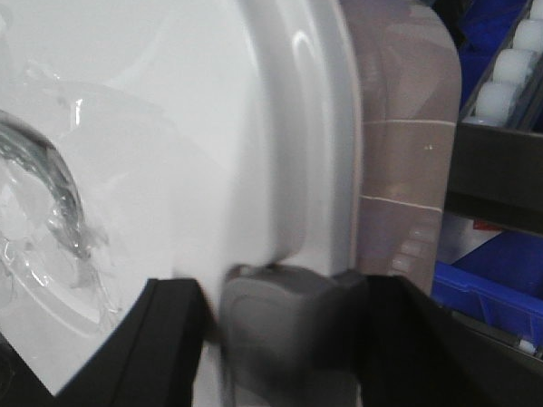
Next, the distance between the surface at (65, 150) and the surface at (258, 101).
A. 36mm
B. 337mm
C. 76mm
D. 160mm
C

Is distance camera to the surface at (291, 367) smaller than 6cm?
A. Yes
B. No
B

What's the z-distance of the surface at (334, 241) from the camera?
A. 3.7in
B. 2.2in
A

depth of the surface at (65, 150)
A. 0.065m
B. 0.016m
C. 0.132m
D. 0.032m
C

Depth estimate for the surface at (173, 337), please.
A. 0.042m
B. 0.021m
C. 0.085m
C

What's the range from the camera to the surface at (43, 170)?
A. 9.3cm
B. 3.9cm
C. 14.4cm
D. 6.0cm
C

